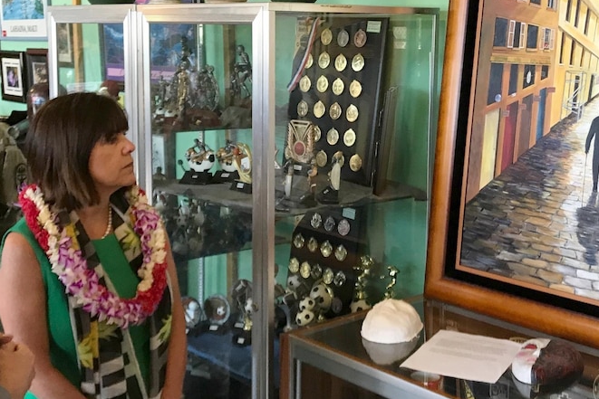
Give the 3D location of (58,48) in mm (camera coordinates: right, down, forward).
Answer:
(-757, -476, 2650)

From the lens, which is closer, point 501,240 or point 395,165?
point 501,240

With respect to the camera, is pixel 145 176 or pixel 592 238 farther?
pixel 145 176

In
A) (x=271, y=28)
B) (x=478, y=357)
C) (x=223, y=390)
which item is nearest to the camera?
(x=478, y=357)

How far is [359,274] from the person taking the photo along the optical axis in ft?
6.97

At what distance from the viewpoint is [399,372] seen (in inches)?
62.6

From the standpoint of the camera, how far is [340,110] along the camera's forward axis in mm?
2031

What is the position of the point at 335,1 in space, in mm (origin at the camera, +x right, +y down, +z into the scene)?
(103, -558, 2344)

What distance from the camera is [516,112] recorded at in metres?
1.72

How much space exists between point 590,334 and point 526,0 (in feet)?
2.24

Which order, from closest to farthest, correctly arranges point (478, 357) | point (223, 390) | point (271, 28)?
1. point (478, 357)
2. point (271, 28)
3. point (223, 390)

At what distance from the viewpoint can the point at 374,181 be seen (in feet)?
6.83

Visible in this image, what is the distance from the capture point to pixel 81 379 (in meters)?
1.74

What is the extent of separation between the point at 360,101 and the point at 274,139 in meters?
0.25

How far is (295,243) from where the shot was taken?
2.05 m

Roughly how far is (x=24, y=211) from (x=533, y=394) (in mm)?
1067

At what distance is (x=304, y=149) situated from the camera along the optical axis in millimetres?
2013

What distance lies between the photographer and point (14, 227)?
1710 millimetres

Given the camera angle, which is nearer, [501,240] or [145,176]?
[501,240]

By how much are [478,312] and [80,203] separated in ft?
2.87

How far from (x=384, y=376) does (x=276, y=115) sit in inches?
26.4

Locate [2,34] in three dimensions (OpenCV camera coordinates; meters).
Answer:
(-1.42, -0.79, 4.03)

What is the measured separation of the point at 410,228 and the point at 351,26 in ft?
1.79
